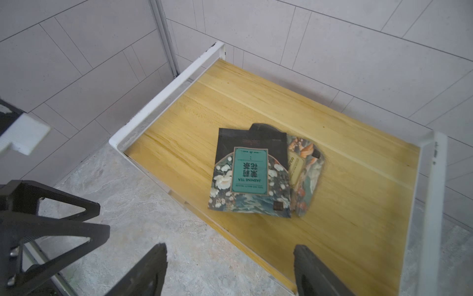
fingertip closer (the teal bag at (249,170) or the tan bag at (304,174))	the teal bag
